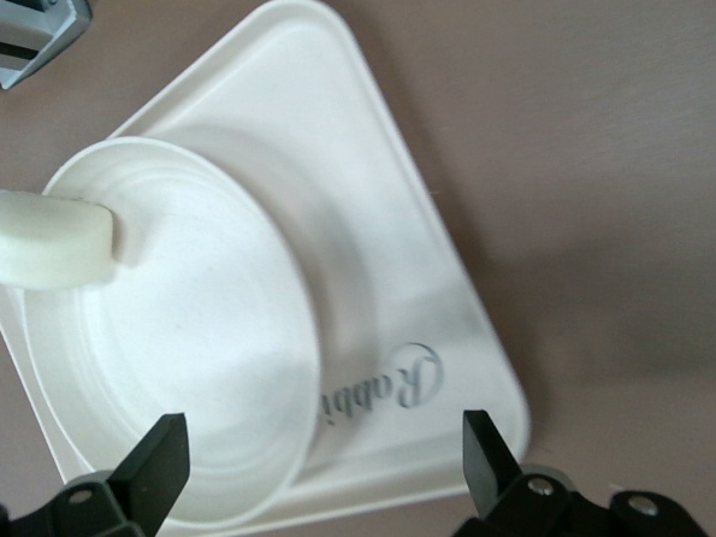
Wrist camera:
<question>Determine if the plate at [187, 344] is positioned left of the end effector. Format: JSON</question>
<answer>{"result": true}</answer>
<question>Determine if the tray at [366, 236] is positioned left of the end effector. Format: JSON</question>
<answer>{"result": false}</answer>
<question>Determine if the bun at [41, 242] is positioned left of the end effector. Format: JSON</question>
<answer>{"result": true}</answer>
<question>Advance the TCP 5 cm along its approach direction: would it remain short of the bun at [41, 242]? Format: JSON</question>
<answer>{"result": true}</answer>
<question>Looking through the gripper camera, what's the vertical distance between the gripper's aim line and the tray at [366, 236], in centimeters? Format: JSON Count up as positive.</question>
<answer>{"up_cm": 6.0}</answer>
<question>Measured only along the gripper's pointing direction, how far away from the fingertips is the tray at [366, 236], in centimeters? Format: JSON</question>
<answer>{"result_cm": 4.9}</answer>
